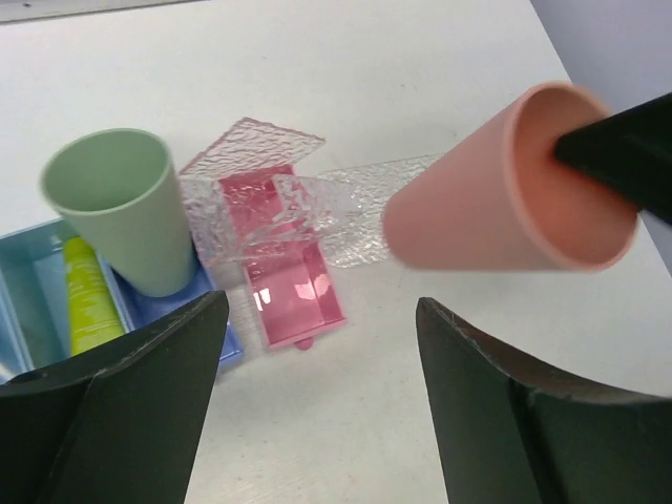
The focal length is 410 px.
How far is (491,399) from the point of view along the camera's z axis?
0.248ft

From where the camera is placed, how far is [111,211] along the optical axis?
0.263 metres

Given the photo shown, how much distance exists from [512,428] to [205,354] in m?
0.091

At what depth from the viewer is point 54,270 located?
392 millimetres

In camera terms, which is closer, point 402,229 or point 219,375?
point 402,229

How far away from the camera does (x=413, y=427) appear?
1.444 feet

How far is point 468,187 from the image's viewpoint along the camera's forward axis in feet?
0.634

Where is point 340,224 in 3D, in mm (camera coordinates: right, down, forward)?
(6, -27, 350)

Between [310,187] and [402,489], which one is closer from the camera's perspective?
[310,187]

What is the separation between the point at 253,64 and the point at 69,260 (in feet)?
1.003

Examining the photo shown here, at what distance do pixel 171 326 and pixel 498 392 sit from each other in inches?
3.09

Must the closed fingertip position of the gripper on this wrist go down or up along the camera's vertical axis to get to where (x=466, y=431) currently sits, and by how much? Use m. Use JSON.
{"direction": "down", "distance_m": 0.021}

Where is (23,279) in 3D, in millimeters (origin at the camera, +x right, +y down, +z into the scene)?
(-272, 20, 358)

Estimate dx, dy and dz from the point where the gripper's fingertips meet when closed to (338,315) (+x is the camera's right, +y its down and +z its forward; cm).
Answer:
(1.0, 4.2, 26.9)

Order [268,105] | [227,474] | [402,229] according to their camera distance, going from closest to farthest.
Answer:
[402,229] → [227,474] → [268,105]

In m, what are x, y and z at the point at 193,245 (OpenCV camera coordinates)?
(-0.127, -0.010, 0.373)

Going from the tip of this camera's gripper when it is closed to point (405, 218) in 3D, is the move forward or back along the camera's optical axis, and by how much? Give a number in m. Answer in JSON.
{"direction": "forward", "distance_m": 0.114}

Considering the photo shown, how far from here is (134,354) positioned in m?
0.088

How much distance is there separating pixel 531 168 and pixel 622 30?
20.45 inches

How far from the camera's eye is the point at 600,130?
191 millimetres

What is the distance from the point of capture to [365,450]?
42.3 centimetres

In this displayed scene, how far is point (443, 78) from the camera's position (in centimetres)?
56.0

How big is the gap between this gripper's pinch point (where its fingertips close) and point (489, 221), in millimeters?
89

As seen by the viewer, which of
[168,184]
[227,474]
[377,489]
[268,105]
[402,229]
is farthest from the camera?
[268,105]

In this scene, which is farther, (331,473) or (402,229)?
(331,473)

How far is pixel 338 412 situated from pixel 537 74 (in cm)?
54.9

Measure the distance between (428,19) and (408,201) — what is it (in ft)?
1.468
